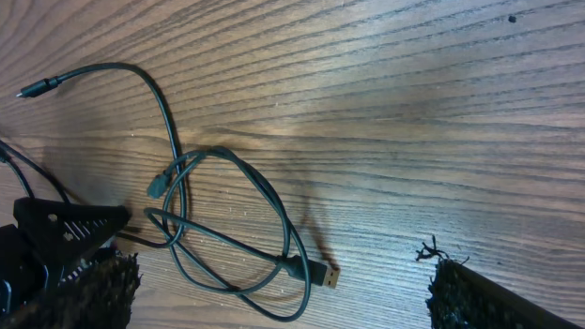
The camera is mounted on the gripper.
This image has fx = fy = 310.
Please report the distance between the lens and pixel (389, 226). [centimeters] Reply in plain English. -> In camera coordinates, pixel (389, 226) has a depth of 19.2 cm.
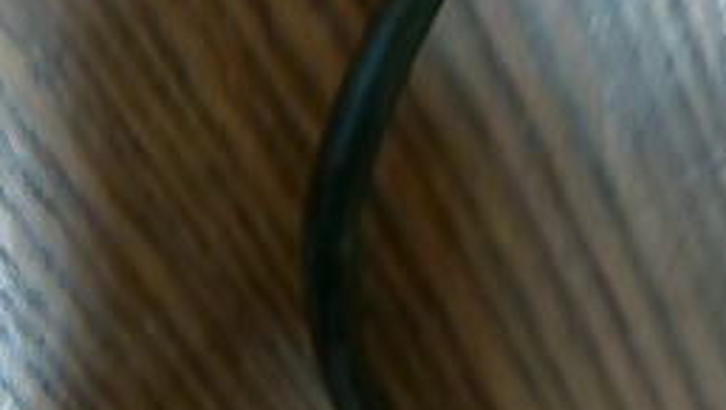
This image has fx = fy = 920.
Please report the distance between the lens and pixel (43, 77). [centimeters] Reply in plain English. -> In camera coordinates, pixel (43, 77) has a depth of 7.7 cm.
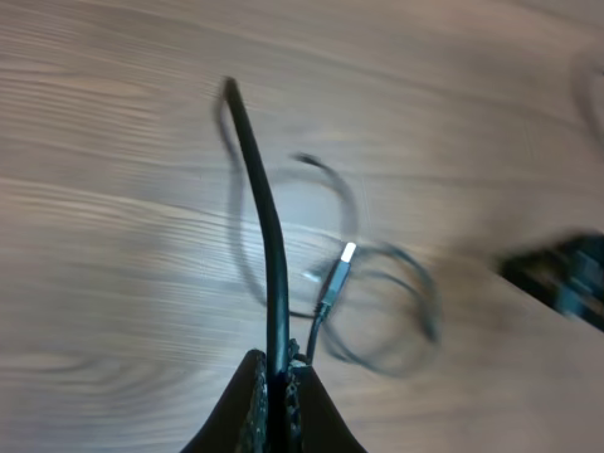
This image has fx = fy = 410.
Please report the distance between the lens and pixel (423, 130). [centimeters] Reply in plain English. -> In camera coordinates, pixel (423, 130) has a depth of 52.2 cm.
